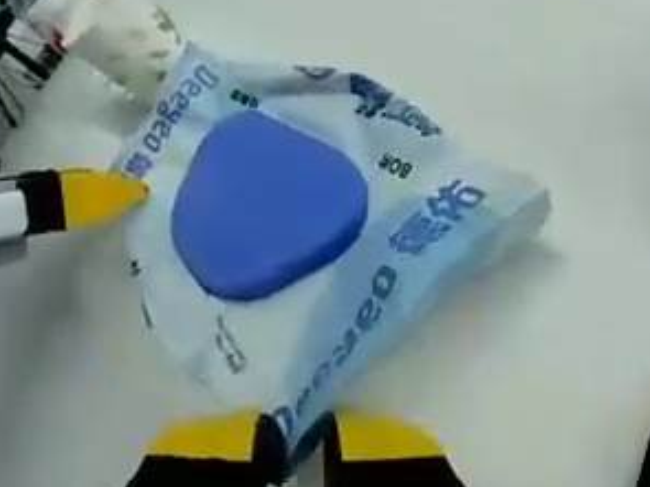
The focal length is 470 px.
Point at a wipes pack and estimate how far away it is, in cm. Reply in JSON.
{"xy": [446, 214], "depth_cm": 11.9}
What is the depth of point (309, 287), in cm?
14.9
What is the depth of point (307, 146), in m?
0.18
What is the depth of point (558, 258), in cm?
11.6
